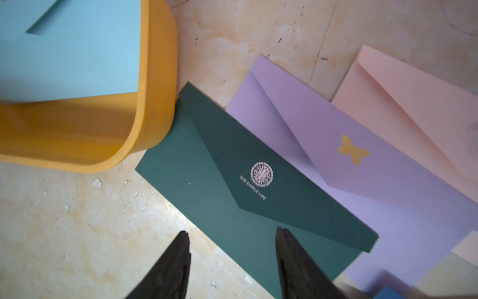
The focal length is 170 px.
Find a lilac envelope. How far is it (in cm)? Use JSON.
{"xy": [420, 215], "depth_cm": 14.4}
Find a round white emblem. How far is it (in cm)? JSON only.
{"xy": [261, 171], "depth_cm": 15.6}
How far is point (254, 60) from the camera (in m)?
0.160
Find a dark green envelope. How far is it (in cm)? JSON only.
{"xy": [198, 167], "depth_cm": 17.7}
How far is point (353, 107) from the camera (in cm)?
14.8
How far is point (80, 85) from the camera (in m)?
0.173
